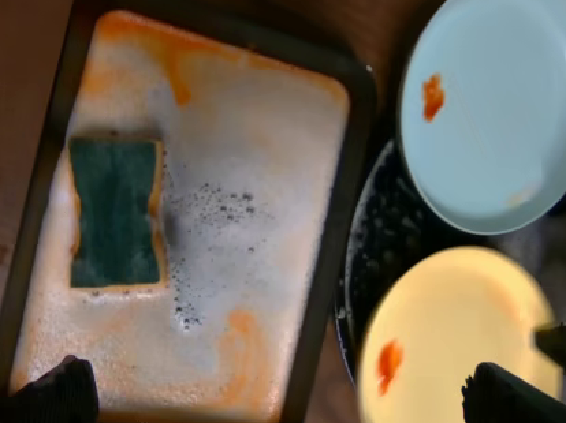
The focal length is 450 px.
**Question:** How big is the sponge along its longest side? Report lengths in metres. Return JSON.
**Answer:** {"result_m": 0.088}

**Question:** How do the sponge and the yellow plate compare, which is closer to the camera? Return JSON.
**Answer:** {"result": "sponge"}

**Question:** Give your best guess for how wide the sponge is. Report lengths in metres. Return JSON.
**Answer:** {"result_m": 0.045}

